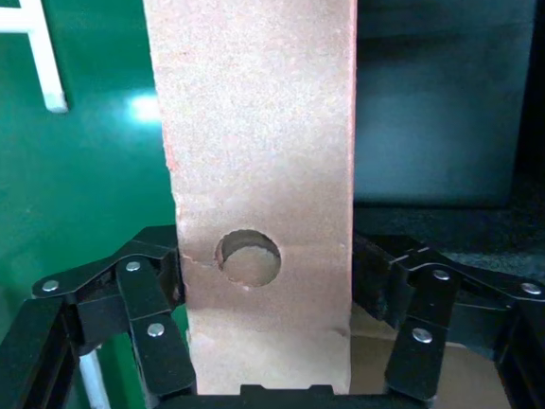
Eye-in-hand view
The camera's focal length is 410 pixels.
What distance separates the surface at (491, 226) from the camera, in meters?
0.39 m.
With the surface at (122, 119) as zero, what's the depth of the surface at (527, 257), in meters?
-0.91 m.
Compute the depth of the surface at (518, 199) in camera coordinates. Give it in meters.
0.43 m.
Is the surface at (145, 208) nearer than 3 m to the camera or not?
Yes.
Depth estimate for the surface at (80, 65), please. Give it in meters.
1.20 m.
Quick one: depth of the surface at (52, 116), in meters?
1.30 m.
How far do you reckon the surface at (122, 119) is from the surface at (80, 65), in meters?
0.20 m.
